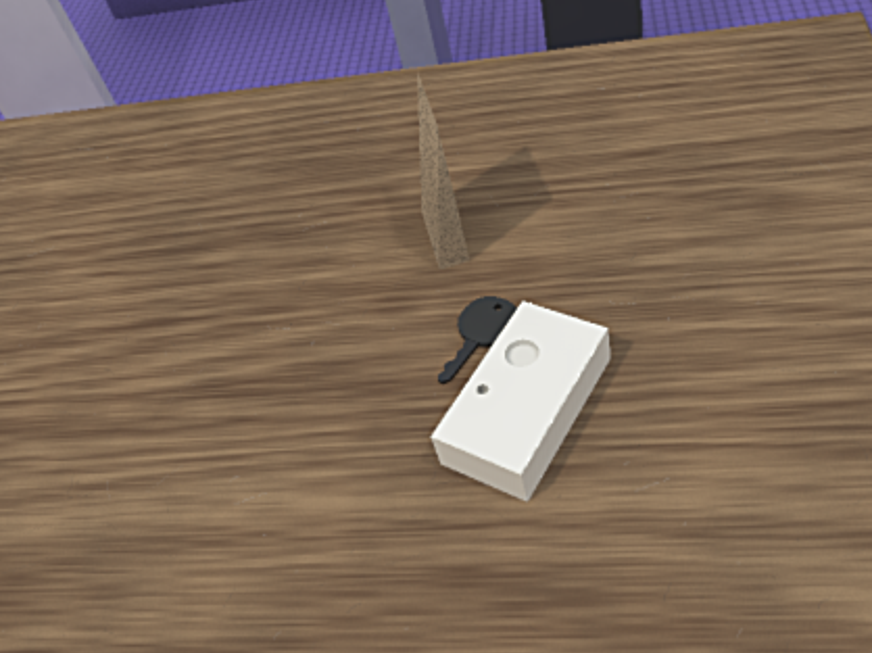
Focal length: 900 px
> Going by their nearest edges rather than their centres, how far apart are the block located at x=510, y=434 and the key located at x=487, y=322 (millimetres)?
5
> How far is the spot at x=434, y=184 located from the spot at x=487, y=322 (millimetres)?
69
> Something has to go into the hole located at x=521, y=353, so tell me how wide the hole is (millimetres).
15
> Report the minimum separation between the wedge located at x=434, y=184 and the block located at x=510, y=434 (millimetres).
57
